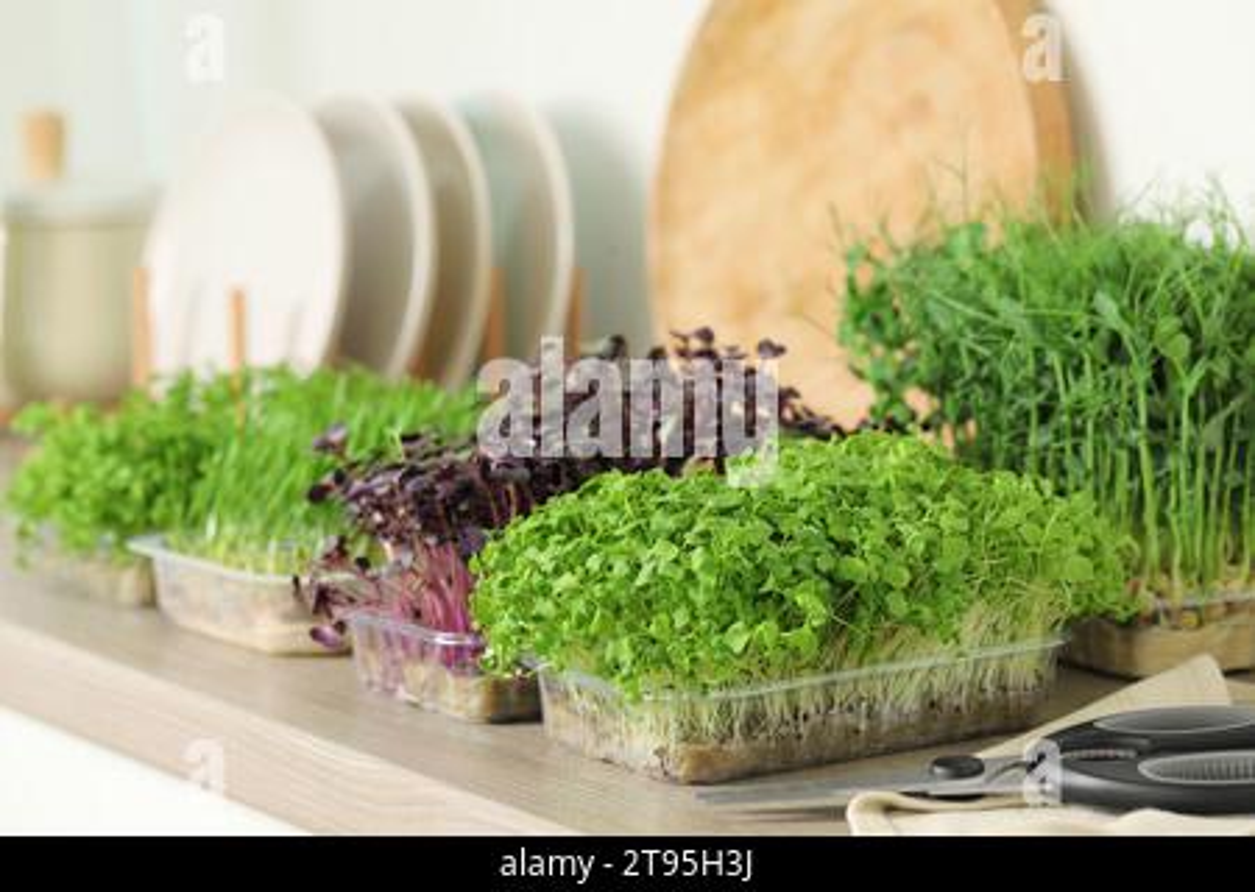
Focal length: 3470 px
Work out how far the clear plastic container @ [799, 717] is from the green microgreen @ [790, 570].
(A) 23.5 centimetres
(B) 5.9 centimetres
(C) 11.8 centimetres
(B) 5.9 centimetres

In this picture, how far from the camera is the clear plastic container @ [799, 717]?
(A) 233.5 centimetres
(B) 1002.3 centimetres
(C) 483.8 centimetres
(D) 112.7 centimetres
(D) 112.7 centimetres

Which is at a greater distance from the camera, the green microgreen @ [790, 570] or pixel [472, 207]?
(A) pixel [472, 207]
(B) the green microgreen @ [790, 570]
(A) pixel [472, 207]

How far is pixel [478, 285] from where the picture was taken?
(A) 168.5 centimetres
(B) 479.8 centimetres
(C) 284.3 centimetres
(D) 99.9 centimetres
(A) 168.5 centimetres

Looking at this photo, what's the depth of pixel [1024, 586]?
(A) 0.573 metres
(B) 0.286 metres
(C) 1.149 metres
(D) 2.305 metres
(C) 1.149 metres

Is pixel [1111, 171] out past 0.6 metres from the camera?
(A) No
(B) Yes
(B) Yes

